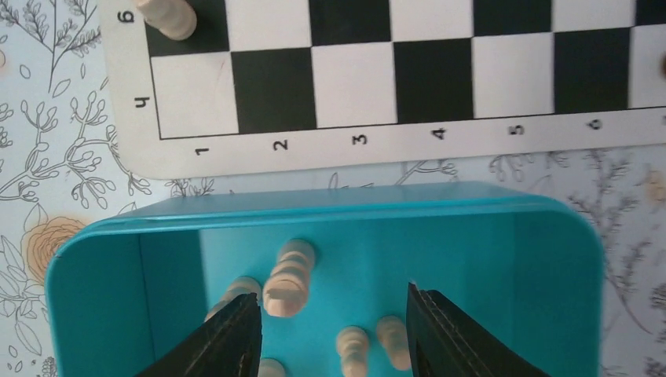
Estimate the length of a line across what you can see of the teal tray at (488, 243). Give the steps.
Actual size ≈ 17.8 cm
Opposite edges: (46, 279), (601, 279)
Apparent size = 601 - 46 = 555 px
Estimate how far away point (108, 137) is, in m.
0.16
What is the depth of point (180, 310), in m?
0.17
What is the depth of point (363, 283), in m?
0.17
